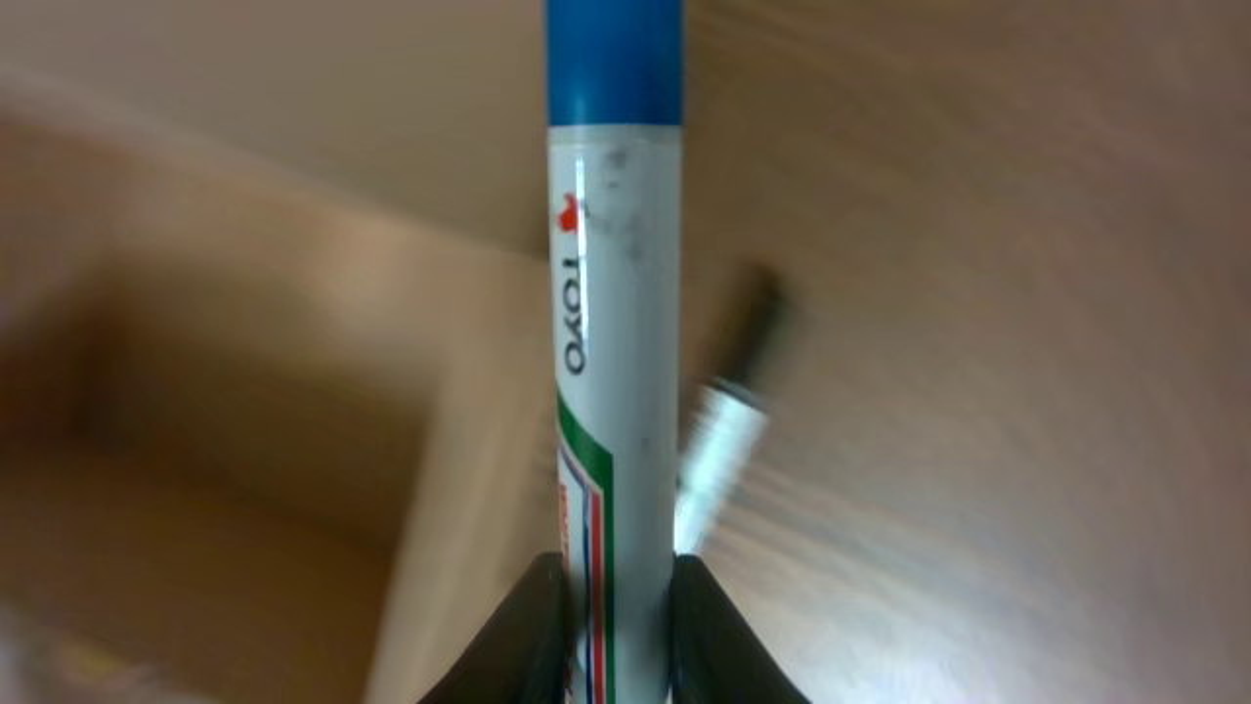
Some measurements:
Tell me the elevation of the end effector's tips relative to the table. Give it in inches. 6 inches
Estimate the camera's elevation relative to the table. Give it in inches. 9 inches
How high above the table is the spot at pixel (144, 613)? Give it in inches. 3 inches
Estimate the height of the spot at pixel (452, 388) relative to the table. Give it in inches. 0 inches
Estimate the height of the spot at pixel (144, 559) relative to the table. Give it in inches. 2 inches
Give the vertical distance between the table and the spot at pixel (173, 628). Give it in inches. 3 inches
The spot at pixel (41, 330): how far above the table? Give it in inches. 1 inch
